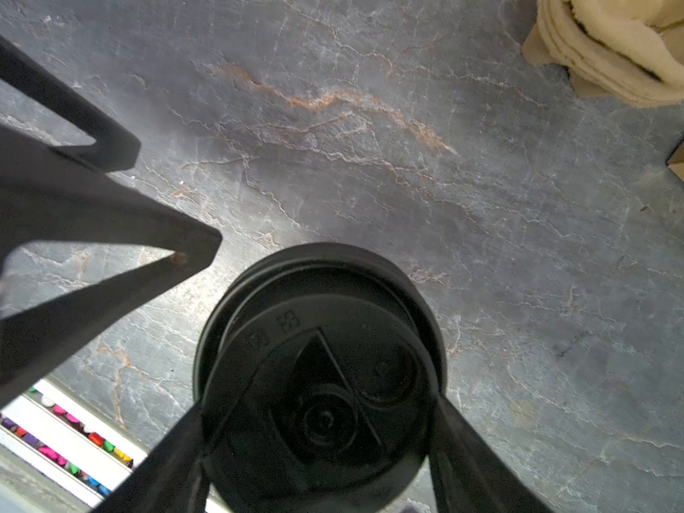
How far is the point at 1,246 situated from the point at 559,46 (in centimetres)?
23.5

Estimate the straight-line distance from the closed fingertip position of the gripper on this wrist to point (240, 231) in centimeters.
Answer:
13.8

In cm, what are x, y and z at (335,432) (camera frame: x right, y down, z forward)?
(-0.2, 4.8, 8.6)

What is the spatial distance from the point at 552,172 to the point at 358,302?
209 mm

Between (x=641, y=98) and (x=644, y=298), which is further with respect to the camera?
(x=644, y=298)

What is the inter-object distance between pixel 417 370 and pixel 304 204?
141mm

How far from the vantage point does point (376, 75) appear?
198 mm

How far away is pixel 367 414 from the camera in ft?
0.289

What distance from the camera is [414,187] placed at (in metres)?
0.209

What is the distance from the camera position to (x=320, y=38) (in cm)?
19.2

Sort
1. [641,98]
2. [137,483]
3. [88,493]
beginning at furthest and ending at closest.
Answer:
[88,493], [641,98], [137,483]

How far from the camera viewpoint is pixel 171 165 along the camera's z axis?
191 mm

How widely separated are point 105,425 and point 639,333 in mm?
405

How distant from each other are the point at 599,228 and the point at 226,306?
262 mm

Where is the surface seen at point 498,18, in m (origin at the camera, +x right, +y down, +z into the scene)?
(0.106, -0.154, 0.202)

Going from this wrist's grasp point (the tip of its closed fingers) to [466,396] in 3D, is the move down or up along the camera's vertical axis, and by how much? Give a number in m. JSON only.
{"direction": "down", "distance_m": 0.050}

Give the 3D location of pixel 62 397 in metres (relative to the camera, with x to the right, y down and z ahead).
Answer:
(-0.209, 0.098, 0.201)

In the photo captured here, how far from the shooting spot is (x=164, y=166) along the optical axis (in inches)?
7.51

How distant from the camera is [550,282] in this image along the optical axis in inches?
8.88

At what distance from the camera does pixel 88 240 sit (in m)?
0.057

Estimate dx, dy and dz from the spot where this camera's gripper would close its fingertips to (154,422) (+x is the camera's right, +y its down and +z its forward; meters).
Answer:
(-0.132, 0.069, 0.113)

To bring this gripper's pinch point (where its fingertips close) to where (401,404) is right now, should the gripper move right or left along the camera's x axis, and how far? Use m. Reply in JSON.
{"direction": "right", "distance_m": 0.026}

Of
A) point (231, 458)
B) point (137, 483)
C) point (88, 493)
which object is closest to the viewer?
point (137, 483)

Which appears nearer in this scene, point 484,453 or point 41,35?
point 484,453

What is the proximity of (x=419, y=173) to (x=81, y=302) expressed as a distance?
0.196 metres

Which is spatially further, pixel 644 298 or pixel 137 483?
pixel 644 298

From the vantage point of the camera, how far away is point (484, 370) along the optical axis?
8.97 inches
